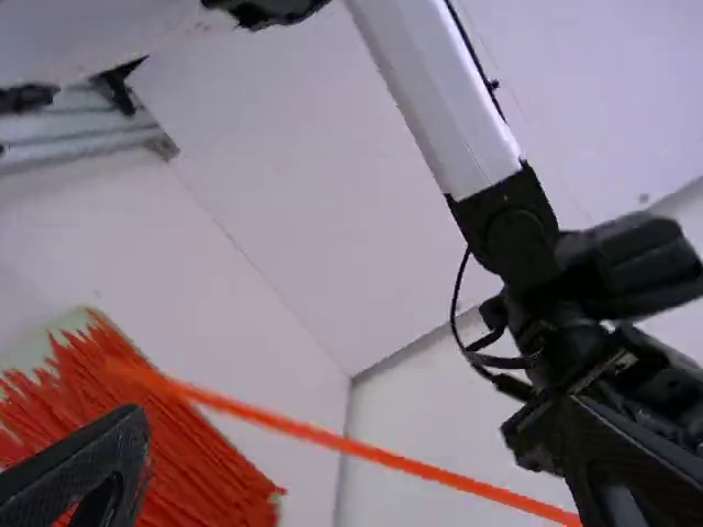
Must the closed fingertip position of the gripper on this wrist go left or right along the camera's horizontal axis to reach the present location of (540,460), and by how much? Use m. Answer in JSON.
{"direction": "right", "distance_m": 0.107}

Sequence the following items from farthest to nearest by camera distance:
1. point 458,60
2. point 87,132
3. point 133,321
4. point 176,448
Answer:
1. point 87,132
2. point 133,321
3. point 176,448
4. point 458,60

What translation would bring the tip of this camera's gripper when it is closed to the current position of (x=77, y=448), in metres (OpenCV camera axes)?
(-0.047, -0.004, -0.022)

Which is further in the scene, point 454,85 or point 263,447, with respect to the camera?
point 263,447

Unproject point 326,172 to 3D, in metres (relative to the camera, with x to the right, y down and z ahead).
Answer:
(-0.050, -0.184, 0.833)

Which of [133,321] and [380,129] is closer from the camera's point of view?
[133,321]

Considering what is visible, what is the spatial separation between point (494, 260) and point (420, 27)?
0.153 metres

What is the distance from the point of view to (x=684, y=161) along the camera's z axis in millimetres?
784

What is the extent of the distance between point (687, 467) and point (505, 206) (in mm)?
228

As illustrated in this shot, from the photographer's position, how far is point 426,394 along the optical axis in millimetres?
830

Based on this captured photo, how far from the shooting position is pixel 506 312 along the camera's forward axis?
1.069 feet

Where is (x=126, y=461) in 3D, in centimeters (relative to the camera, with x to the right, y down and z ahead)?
(-4.6, 3.9, 8.6)

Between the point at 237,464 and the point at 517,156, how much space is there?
1.644 feet

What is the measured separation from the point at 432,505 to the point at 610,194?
0.643 metres

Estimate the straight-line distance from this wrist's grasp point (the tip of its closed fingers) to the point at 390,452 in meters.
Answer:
0.730

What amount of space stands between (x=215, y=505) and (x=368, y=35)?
0.505m

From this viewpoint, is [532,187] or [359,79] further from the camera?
[359,79]

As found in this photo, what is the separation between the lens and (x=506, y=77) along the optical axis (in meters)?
0.750

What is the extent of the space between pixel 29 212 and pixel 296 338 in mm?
519

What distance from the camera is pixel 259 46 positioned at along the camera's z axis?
0.756 metres

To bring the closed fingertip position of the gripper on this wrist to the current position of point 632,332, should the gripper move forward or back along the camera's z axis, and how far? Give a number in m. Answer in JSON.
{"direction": "forward", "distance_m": 0.132}

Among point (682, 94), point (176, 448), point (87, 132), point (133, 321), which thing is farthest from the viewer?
point (682, 94)

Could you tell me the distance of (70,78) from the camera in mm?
340

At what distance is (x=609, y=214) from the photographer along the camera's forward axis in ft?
2.721

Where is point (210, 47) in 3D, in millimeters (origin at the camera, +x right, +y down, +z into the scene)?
(-254, -393, 761)

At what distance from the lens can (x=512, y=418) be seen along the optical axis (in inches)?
10.29

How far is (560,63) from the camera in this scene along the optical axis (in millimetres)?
736
